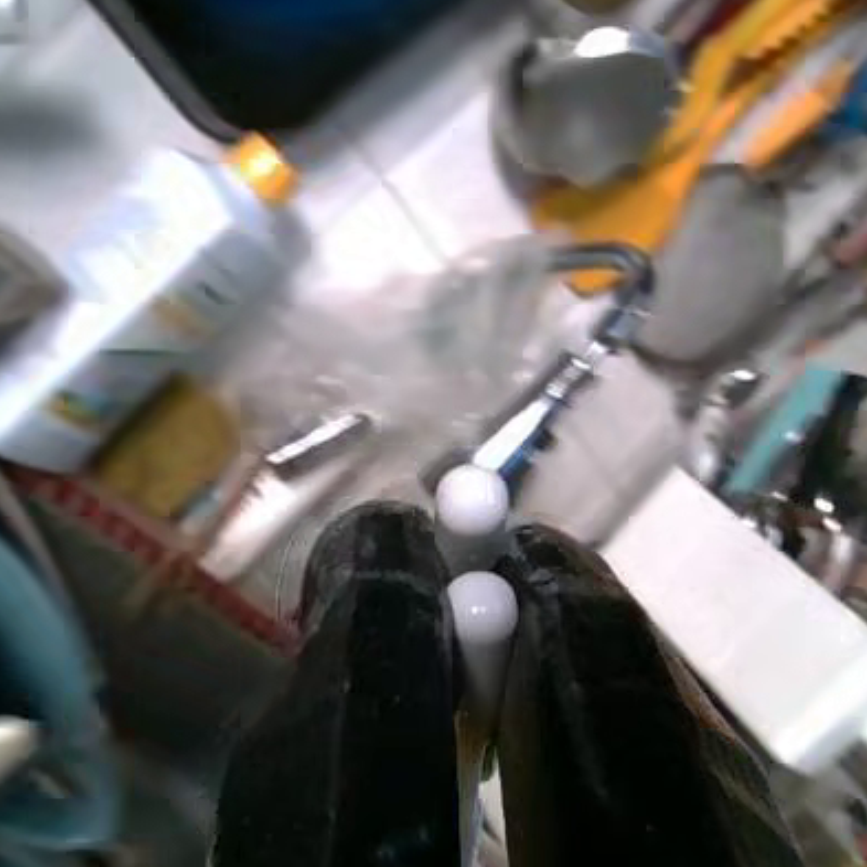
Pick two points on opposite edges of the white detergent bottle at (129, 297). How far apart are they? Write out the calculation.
Real size ≈ 8.8 cm
Edges: (75, 243), (189, 357)
Apparent size = √((189 − 75)² + (357 − 243)²) = 161 px
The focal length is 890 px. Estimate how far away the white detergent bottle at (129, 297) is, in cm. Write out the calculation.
Distance = focal length × real size ÷ apparent size = 890 × 8.8 ÷ 161 = 48.6 cm
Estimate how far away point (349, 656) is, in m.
0.068
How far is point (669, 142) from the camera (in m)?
0.628
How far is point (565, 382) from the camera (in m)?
0.501
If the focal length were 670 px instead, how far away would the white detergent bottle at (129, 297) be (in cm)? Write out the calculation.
Distance = focal length × real size ÷ apparent size = 670 × 8.8 ÷ 161 = 36.6 cm
